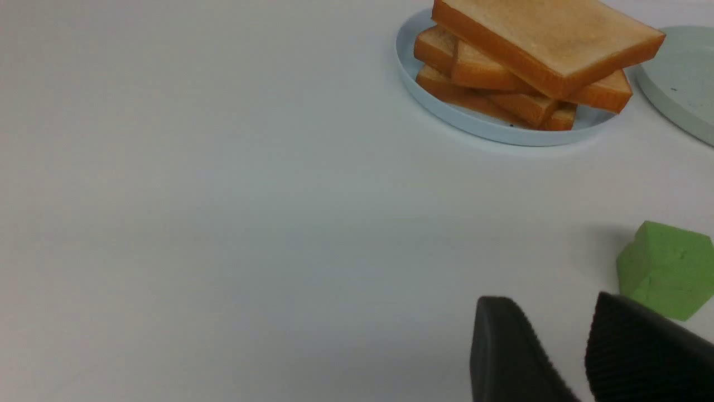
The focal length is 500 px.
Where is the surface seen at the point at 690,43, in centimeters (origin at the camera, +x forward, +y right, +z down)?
(48.7, 31.9, -15.8)

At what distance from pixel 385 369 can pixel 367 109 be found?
0.673 ft

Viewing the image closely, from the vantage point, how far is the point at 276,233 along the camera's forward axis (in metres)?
0.285

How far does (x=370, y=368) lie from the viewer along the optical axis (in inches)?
9.25

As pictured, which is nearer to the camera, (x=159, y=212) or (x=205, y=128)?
(x=159, y=212)

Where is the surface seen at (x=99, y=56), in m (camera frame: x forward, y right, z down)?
(0.385, -0.198, -0.114)

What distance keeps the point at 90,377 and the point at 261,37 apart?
306 mm

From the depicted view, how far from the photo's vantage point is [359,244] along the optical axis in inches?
11.27

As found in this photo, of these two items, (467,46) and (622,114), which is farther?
(622,114)

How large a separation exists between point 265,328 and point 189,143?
0.479 ft

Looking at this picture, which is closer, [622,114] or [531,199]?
[531,199]

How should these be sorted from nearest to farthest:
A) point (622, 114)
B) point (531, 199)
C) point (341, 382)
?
point (341, 382), point (531, 199), point (622, 114)

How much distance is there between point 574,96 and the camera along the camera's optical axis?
33.9 centimetres

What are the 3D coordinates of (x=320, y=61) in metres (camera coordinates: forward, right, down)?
(0.415, -0.032, -0.120)

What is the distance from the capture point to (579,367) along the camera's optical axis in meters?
0.248

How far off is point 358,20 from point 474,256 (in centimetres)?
28.0

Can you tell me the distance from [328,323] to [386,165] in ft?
0.411

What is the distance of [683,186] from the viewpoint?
356 millimetres

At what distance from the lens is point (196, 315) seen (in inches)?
9.60

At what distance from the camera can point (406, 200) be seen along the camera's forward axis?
0.315 meters

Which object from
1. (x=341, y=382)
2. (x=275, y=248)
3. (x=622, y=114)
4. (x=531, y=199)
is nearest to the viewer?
(x=341, y=382)

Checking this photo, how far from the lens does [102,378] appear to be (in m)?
0.218

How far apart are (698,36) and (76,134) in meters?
0.552
